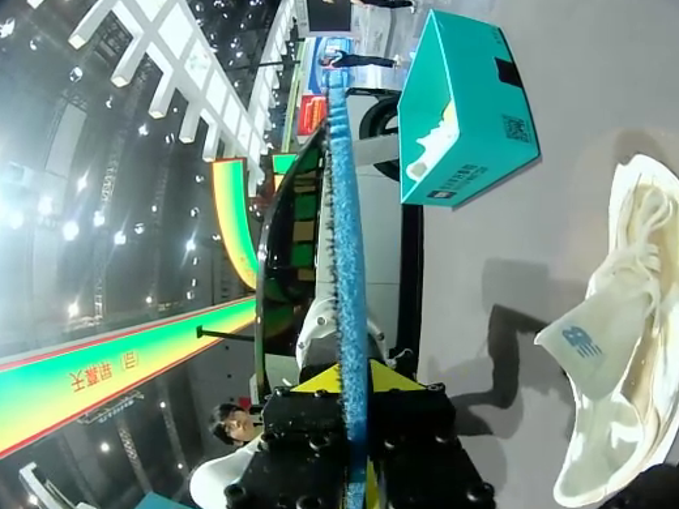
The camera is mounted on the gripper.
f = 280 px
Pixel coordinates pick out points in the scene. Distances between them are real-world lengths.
(1) Between pixel (384, 142) and pixel (461, 154), what's the distance? Tell me briefly.
Solution: approx 0.45 m
(2) What depth would a depth sensor at the camera report for pixel (461, 154)? Tell me briefly.
Solution: Maybe 0.36 m.
(3) distance pixel (169, 247) and pixel (162, 366)
Tell me briefly.
Solution: About 2.69 m apart.
